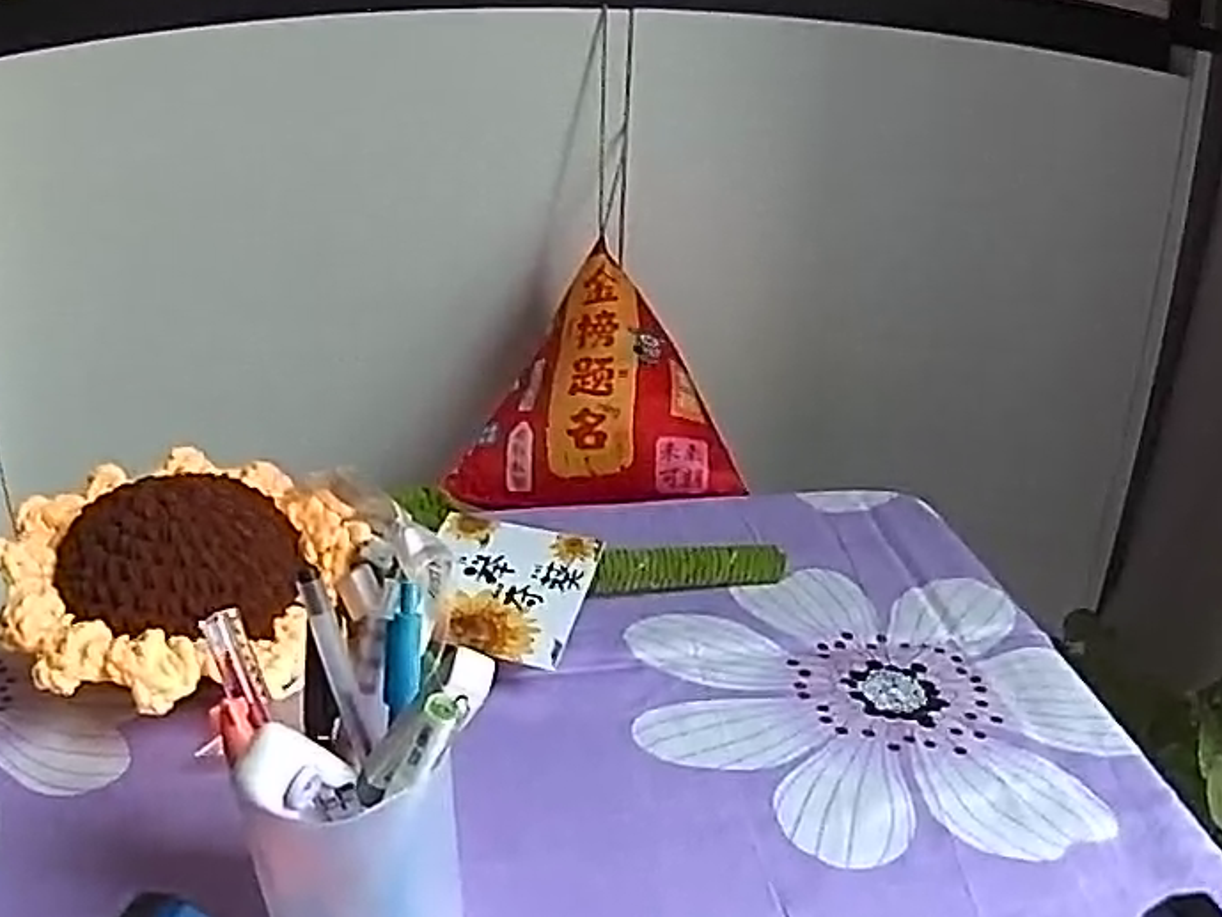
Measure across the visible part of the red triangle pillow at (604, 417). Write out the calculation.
Real size ≈ 16.6 cm
Endpoints: (529, 370), (725, 495)
Apparent size = √((725 − 529)² + (495 − 370)²) = 232 px
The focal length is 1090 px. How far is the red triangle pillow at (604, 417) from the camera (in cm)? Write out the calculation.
Depth = focal length × real size / apparent size = 1090 × 16.6 / 232 = 78.0 cm
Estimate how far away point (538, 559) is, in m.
0.574
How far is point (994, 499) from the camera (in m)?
1.032
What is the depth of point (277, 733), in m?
0.289
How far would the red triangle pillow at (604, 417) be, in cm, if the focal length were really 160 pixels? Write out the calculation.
Depth = focal length × real size / apparent size = 160 × 16.6 / 232 = 11.4 cm
